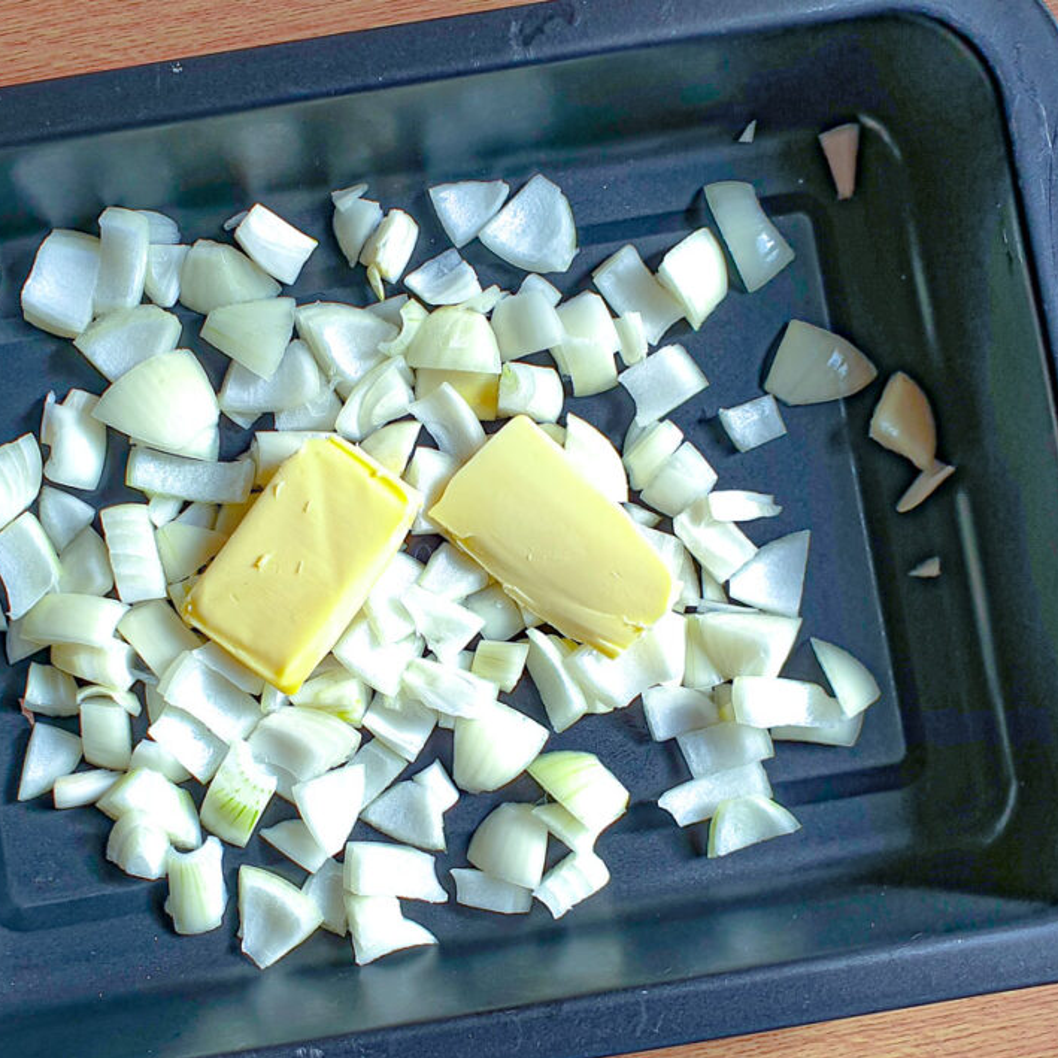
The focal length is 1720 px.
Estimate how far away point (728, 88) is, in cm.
43.0
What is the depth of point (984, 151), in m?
0.411
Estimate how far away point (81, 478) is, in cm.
43.8
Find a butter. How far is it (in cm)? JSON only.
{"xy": [302, 560], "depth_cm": 41.5}
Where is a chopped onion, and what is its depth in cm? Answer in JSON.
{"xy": [190, 478], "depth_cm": 43.6}
